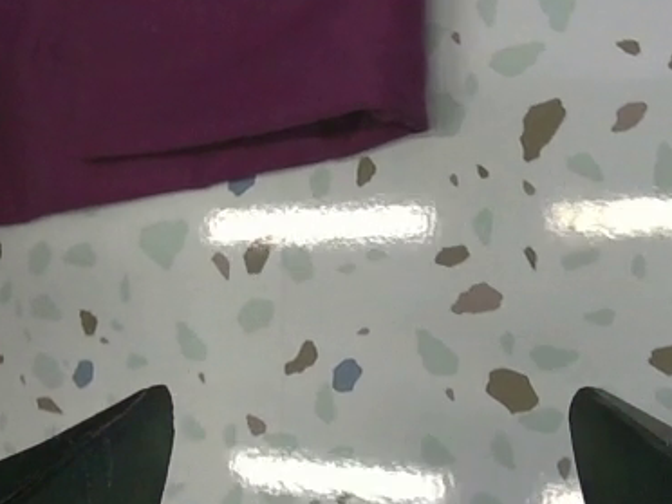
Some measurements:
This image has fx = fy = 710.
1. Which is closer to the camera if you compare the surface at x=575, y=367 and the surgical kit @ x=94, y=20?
The surface at x=575, y=367.
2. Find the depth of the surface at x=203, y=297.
33.2 centimetres.
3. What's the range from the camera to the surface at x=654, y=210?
25.4 centimetres.
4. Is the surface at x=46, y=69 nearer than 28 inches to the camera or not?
Yes.
